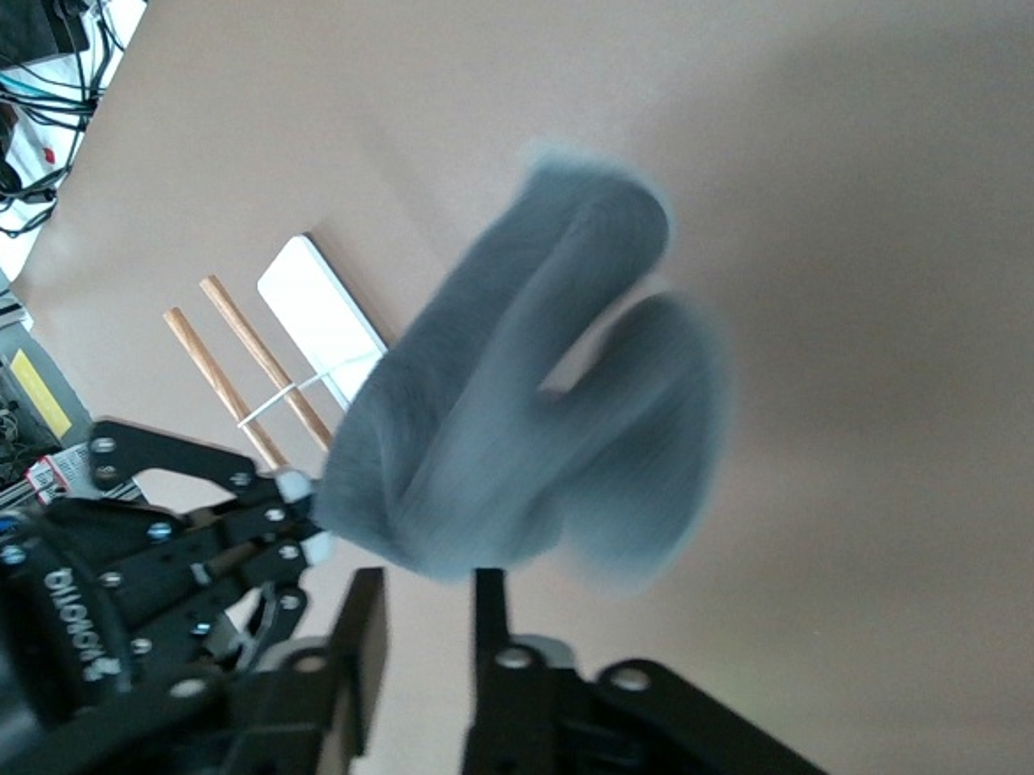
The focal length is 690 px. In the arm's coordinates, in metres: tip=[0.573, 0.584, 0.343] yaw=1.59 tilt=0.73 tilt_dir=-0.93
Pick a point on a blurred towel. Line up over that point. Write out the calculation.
Blurred towel: at (524, 406)
Going straight down, the gripper lands at: (515, 510)
Offset right in the image ≈ -0.004 m
Offset up in the image ≈ 0.027 m
Image right, in the arm's axes = (cos(yaw), sin(yaw)) = (cos(1.59), sin(1.59)) = (-0.019, 1.000)
Image up, in the arm's axes = (-sin(yaw), cos(yaw)) = (-1.000, -0.019)
Move = offset right · image right + offset up · image up = -0.004 · (-0.019, 1.000) + 0.027 · (-1.000, -0.019) = (-0.027, -0.005) m
New position = tip + move = (0.573, 0.584) + (-0.027, -0.005) = (0.546, 0.579) m
Distance to move = √((-0.027)² + (-0.005)²) = 0.027 m
Already lined up (within 0.02 m)? 0.027 ≥ 0.02, so no
